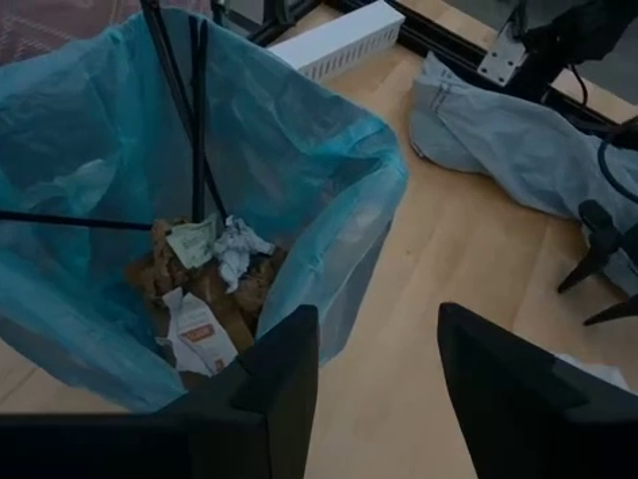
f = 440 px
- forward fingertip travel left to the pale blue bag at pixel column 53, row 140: 0.152 meters
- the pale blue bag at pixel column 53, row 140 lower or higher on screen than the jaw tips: higher
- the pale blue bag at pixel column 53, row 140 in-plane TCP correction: left by 0.174 meters, then up by 0.029 meters
